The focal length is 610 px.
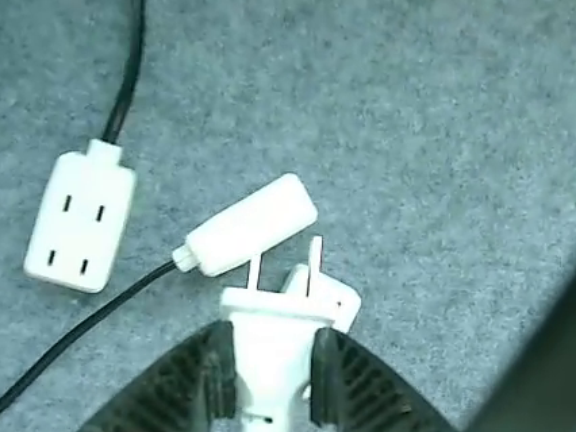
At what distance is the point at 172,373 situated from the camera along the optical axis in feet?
0.365

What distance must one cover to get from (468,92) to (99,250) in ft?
0.546

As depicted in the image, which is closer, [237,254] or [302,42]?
[237,254]

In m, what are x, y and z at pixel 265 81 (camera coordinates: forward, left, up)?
(0.256, 0.009, 0.056)

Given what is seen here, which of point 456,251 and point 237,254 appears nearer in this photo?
point 237,254

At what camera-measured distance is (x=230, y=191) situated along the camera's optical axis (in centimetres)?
25.7

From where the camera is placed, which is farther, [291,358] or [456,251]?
[456,251]

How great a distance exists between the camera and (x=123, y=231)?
0.828 feet

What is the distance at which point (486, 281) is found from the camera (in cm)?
26.8

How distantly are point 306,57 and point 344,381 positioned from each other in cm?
17.4

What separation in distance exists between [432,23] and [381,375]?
0.629 feet

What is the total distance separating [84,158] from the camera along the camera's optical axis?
232mm

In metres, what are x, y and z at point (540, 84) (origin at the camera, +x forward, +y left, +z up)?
(0.267, -0.111, 0.058)

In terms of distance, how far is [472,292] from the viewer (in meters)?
0.268

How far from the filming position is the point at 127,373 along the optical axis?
25.6 centimetres

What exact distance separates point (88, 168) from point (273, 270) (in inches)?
3.32

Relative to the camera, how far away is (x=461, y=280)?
0.267 metres

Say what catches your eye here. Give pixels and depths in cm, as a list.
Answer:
- white two-prong plug (281, 305): 13.3 cm
